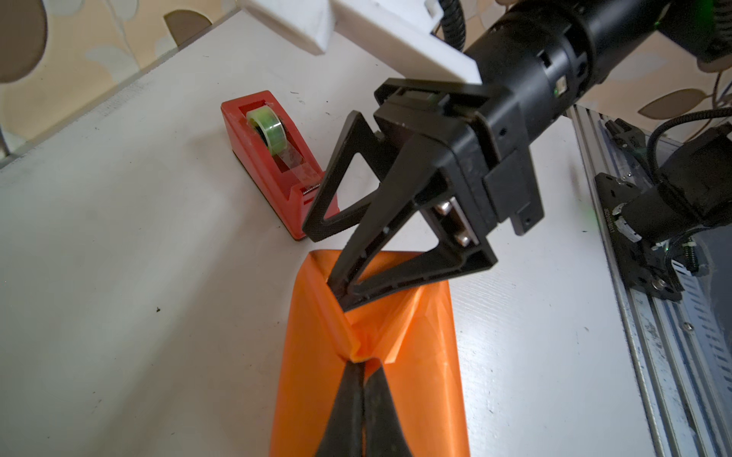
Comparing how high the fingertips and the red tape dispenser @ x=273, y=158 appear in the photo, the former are lower.
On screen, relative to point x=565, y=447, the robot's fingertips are higher.
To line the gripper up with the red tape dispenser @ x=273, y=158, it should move 3.5 inches left and 1.2 inches up.
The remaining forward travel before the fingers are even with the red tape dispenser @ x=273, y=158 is 7.9 inches.
